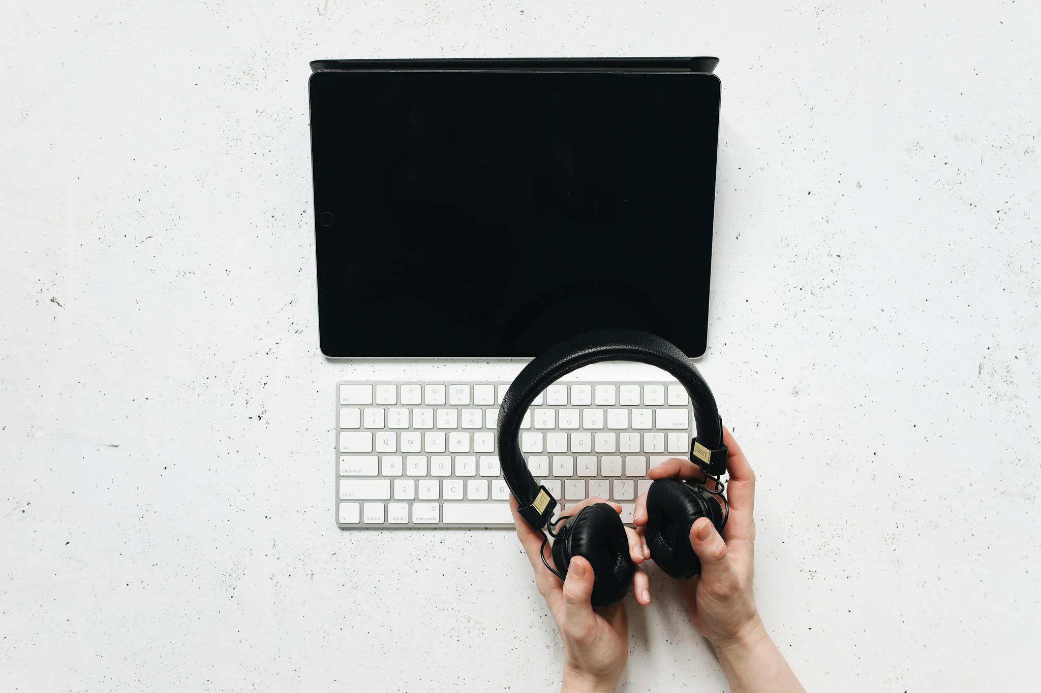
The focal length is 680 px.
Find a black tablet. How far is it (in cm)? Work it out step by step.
Pixel: (510, 209)
Endpoints: (316, 218), (713, 196)
Apparent span = sqrt((713 - 316)^2 + (218 - 196)^2) = 398 px
Real span: about 31.3 cm
Depth = focal length * real span / apparent span = 680 * 31.3 / 398 = 53.5 cm
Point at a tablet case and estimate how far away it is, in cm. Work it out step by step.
Pixel: (523, 65)
Endpoints: (313, 65), (716, 62)
Apparent span = sqrt((716 - 313)^2 + (65 - 62)^2) = 403 px
Real span: about 30.7 cm
Depth = focal length * real span / apparent span = 680 * 30.7 / 403 = 51.8 cm
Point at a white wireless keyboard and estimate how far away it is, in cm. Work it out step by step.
Pixel: (461, 456)
Endpoints: (336, 462), (689, 431)
Apparent span = sqrt((689 - 336)^2 + (462 - 431)^2) = 354 px
Real span: about 29.1 cm
Depth = focal length * real span / apparent span = 680 * 29.1 / 354 = 55.9 cm
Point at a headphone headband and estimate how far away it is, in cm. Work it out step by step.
Pixel: (584, 356)
Endpoints: (499, 437), (701, 375)
Apparent span = sqrt((701 - 499)^2 + (437 - 375)^2) = 211 px
Real span: about 12.5 cm
Depth = focal length * real span / apparent span = 680 * 12.5 / 211 = 40.3 cm
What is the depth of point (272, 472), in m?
0.561
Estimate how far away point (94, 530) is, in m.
0.561
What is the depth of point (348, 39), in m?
0.551
